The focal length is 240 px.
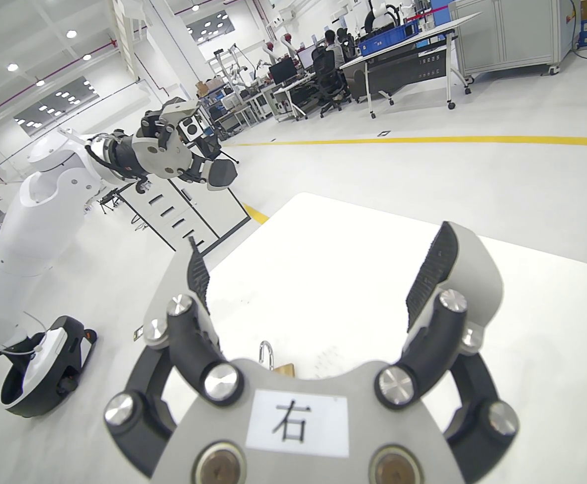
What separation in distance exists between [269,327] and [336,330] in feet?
0.447

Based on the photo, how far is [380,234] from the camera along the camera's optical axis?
1.555 feet

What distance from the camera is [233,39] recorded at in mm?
5847

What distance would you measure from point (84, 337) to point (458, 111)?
13.782 feet

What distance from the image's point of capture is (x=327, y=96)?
4449 millimetres

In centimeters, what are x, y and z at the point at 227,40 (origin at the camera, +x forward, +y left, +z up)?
(582.4, 177.8, 545.8)

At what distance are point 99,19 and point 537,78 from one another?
758.0 cm

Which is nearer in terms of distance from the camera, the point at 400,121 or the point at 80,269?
the point at 400,121

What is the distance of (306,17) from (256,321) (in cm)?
774.8

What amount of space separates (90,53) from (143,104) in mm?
1645

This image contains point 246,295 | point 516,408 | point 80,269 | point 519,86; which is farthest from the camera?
point 80,269

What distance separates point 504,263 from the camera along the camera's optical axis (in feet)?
1.038

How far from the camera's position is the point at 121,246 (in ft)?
12.913

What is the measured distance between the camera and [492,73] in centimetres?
232.5

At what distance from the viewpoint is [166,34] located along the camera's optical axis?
4.086m

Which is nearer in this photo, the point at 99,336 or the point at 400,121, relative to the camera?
the point at 99,336

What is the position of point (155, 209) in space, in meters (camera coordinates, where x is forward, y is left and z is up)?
(2.139, 1.236, 0.296)

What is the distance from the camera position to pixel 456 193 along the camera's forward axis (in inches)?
57.32

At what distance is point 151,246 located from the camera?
130.37 inches

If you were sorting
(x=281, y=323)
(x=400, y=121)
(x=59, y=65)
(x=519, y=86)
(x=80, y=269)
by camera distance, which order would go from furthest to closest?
(x=59, y=65)
(x=80, y=269)
(x=400, y=121)
(x=519, y=86)
(x=281, y=323)

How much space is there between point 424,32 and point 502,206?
2132 millimetres

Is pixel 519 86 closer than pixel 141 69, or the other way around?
pixel 519 86

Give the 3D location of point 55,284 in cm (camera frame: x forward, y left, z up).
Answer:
(403.1, 415.0, -76.4)
